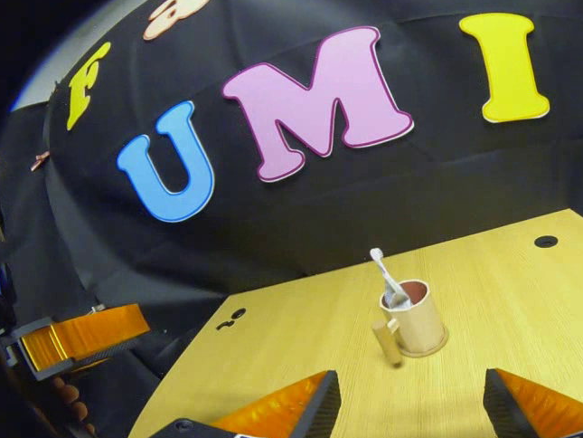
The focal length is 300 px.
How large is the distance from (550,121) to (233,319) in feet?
3.211

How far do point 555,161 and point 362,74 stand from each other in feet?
1.603

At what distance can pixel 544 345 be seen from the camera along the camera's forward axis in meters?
0.232

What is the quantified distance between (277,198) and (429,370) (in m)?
0.530

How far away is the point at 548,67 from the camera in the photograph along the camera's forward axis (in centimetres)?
36.0

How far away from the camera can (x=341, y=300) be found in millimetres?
629

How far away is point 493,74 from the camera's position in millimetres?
426

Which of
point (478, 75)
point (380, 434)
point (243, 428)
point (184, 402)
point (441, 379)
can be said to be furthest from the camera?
point (184, 402)

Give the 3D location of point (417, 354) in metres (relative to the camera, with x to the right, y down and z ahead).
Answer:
(0.174, 0.230, 0.360)

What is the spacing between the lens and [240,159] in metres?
0.674

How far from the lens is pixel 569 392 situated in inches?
5.84

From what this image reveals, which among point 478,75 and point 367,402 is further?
point 478,75

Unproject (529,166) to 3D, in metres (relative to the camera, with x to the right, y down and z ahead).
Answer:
(0.508, -0.154, 0.480)

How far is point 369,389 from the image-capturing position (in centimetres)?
34.2

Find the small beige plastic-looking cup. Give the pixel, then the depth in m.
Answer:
(419, 321), 0.348 m

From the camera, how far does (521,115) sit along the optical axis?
0.438 m

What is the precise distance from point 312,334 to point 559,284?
19.12 inches

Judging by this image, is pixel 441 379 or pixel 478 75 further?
pixel 478 75
